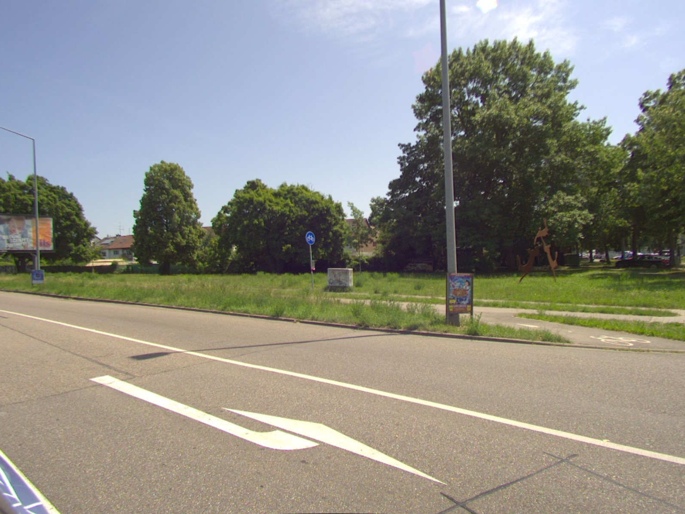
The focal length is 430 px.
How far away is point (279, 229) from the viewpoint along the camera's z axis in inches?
1804

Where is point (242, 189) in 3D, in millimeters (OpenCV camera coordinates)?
(-11896, -7865, 50881)

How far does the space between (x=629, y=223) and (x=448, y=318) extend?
4311 cm

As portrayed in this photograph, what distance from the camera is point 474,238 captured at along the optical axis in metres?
34.7

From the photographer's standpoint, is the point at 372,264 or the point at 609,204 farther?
the point at 372,264

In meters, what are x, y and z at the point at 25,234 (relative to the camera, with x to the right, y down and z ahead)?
(-24.17, -1.69, 32.30)

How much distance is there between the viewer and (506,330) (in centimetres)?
873

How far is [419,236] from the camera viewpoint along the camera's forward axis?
38045mm

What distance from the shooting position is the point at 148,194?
5668 centimetres

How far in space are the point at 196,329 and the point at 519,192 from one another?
32.1 m

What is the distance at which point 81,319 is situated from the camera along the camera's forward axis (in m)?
12.9

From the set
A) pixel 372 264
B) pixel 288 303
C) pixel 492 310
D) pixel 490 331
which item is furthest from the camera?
pixel 372 264

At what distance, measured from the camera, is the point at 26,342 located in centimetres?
871

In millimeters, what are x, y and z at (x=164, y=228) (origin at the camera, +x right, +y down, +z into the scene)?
(-24053, -3797, 57275)

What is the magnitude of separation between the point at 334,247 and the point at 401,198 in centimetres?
913

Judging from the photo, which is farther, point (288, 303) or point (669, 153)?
point (669, 153)

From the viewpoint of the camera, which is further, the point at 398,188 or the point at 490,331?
the point at 398,188

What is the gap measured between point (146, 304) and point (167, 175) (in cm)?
4353

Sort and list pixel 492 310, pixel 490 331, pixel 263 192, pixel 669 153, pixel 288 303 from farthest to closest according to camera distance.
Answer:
pixel 263 192, pixel 669 153, pixel 288 303, pixel 492 310, pixel 490 331

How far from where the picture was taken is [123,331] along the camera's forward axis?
10.2 meters

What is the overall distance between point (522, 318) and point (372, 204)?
32129mm

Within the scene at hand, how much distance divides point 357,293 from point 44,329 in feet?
43.6

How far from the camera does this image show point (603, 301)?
48.9ft
